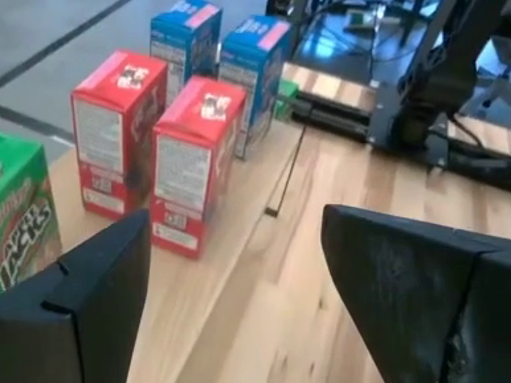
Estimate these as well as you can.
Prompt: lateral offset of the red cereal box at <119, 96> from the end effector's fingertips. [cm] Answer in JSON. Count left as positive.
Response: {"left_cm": 6}

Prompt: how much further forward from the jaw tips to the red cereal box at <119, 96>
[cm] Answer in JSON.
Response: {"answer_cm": 20}

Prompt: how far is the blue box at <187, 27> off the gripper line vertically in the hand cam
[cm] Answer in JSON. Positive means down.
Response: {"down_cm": -3}

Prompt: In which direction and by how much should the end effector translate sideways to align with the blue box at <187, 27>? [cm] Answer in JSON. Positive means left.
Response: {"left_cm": 2}

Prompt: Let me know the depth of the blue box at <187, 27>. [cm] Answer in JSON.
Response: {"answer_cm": 38}

